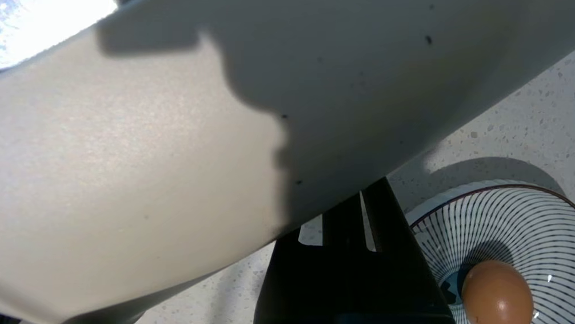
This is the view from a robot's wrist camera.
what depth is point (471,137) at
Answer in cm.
It's 23.4 centimetres away.

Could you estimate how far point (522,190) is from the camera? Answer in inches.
It's about 8.8 inches away.

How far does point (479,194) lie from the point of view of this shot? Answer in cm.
22.3 centimetres.

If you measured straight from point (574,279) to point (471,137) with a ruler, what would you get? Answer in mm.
Looks like 141 millimetres.

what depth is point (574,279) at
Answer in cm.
26.5 centimetres from the camera.

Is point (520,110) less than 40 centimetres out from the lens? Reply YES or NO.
YES.

